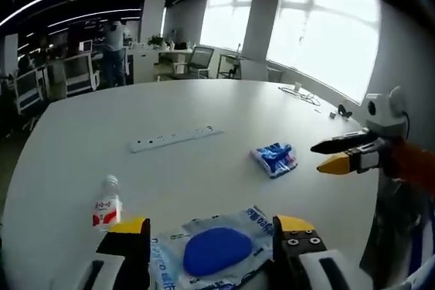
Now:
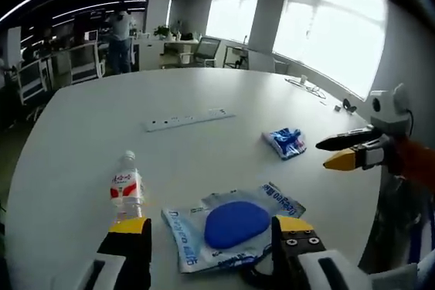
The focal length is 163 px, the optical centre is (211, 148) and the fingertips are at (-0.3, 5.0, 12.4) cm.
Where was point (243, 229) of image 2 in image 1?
[223, 256]
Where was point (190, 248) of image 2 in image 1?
[169, 275]
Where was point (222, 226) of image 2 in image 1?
[201, 253]
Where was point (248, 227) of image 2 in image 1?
[228, 254]
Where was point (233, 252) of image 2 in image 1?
[211, 280]
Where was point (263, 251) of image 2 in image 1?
[242, 280]
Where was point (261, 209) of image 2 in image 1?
[243, 235]
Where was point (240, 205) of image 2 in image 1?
[222, 231]
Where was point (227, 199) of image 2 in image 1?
[209, 225]
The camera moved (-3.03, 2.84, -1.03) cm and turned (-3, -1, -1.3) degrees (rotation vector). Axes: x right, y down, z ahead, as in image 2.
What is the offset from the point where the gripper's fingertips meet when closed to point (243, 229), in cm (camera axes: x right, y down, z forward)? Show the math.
Match in image 1: (223, 256)
Lens distortion: too large to triangulate
Estimated depth ≈ 21.5 cm
Right of the camera ≈ 4.7 cm
Down from the camera ≈ 11.9 cm
Offset = (right, down, depth) - fingertips = (4.7, 11.9, 21.5) - (-0.3, 5.0, 12.4) = (5.0, 6.9, 9.1) cm
Between the fingers? no
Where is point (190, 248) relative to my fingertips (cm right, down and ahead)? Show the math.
Match in image 1: (169, 275)
Lens distortion: too large to triangulate
Estimated depth ≈ 18.1 cm
Right of the camera ≈ -2.7 cm
Down from the camera ≈ 13.0 cm
Offset = (right, down, depth) - fingertips = (-2.7, 13.0, 18.1) - (-0.3, 5.0, 12.4) = (-2.4, 8.0, 5.7) cm
Between the fingers? no
